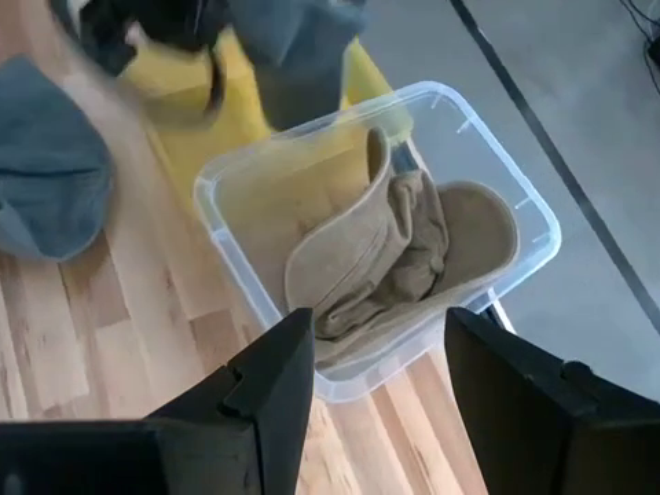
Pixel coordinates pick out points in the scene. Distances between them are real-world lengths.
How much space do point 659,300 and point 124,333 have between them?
1.944m

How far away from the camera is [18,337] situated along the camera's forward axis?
372 millimetres

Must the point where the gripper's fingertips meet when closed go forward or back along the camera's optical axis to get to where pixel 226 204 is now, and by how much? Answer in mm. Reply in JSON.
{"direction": "forward", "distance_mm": 221}

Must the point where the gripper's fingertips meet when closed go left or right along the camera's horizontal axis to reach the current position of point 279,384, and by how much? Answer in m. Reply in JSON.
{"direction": "left", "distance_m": 0.022}

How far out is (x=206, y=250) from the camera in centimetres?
44.0

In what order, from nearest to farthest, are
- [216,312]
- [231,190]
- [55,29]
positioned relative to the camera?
[231,190], [216,312], [55,29]

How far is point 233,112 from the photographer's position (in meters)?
0.512

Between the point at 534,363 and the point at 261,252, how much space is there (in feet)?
1.287

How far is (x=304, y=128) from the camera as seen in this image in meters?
0.344

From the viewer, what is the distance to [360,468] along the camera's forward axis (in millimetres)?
394

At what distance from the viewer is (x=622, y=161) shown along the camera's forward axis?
1.944 m

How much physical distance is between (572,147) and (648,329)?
2.652 feet

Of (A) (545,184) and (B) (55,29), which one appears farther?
(A) (545,184)

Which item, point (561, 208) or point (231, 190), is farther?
point (561, 208)

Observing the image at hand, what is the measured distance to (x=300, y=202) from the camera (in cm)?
47.3

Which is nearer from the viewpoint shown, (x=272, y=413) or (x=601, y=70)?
(x=272, y=413)

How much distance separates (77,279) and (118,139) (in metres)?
0.155

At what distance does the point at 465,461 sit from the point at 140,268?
0.357 m

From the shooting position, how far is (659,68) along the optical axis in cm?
232.1

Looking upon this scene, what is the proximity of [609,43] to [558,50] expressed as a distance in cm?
38.6

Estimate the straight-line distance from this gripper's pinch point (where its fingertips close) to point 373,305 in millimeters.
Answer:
282

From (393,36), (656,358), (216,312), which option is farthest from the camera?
(393,36)

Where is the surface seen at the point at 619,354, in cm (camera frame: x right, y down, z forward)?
(102.1, 37.6, 152.2)

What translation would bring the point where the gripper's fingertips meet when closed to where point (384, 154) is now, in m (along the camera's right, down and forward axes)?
(0.025, -0.087, 0.216)

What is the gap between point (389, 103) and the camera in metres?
0.378

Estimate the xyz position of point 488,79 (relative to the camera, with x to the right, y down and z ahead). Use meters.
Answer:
(0.703, -0.746, 1.940)

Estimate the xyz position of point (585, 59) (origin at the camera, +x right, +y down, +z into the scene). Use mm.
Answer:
(1284, -946, 2182)
